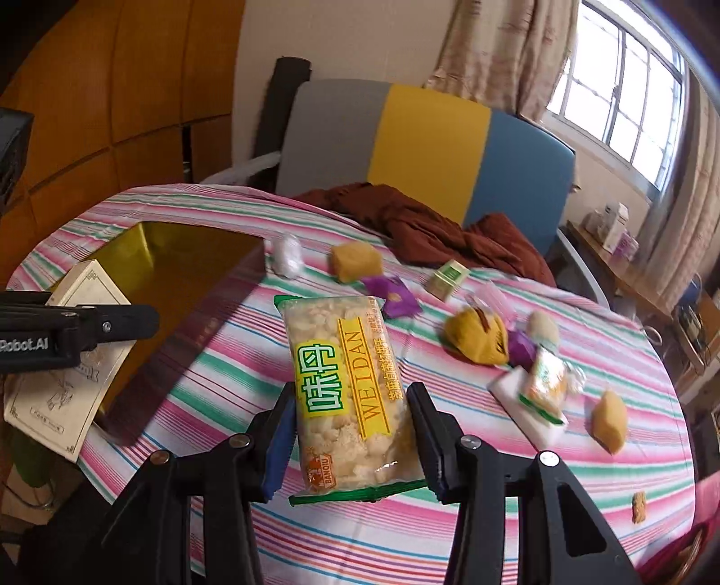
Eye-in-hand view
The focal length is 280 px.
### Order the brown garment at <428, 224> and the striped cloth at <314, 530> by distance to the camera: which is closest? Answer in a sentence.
The striped cloth is closer to the camera.

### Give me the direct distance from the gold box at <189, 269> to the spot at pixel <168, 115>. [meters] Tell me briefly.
Estimated: 1.050 meters.

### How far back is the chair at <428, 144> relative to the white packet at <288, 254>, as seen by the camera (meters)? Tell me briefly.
Approximately 0.475 meters.

